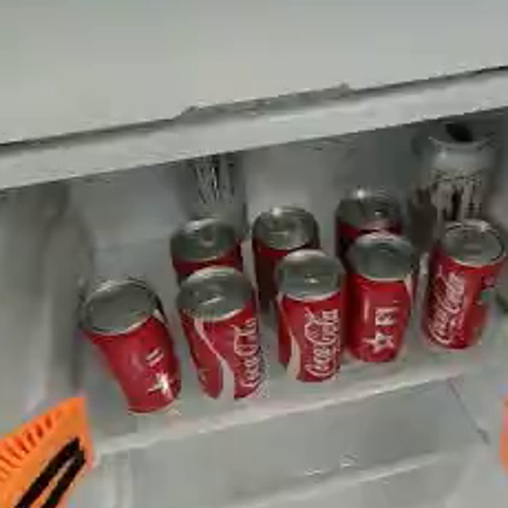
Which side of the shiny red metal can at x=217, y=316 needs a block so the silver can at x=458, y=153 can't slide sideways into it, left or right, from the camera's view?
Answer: Right
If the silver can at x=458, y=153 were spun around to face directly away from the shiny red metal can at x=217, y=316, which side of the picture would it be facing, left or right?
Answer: Right
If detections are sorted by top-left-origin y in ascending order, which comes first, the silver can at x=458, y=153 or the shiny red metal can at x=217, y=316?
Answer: The silver can
